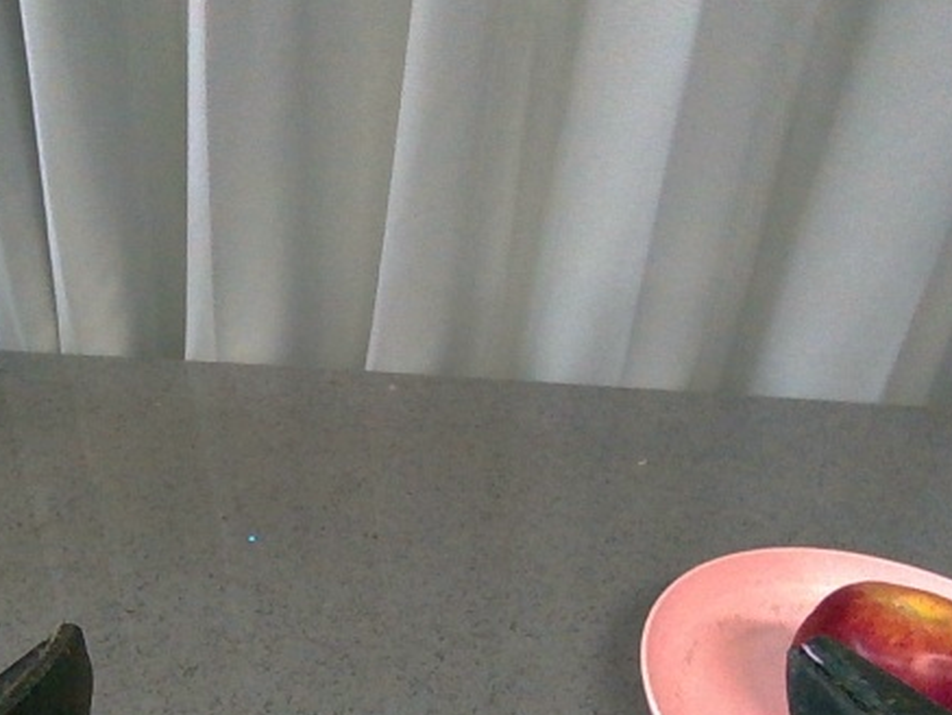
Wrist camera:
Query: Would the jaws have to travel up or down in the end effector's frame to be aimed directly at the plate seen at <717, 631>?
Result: down
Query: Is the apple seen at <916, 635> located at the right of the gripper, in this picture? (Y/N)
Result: Y
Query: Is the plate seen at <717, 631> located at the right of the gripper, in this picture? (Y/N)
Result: Y
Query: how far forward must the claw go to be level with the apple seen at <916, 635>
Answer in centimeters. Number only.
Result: 19.3
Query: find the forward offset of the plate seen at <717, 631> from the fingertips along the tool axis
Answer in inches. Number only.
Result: 10.8
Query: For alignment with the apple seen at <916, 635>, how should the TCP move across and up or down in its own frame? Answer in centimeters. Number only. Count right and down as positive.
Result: [22.0, 16.0]
